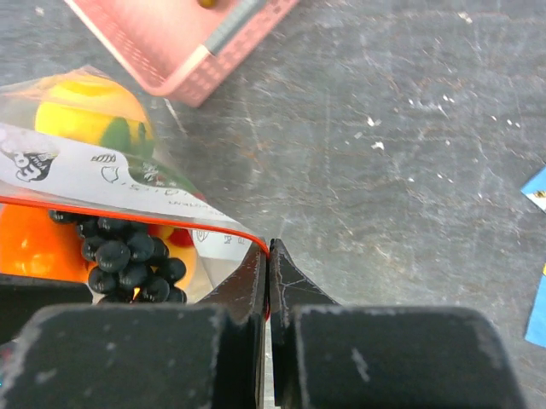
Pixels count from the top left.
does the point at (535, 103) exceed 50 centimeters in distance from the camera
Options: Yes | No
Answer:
No
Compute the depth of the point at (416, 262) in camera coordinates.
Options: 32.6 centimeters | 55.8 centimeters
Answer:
32.6 centimeters
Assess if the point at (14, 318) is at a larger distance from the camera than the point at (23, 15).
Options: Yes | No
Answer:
No
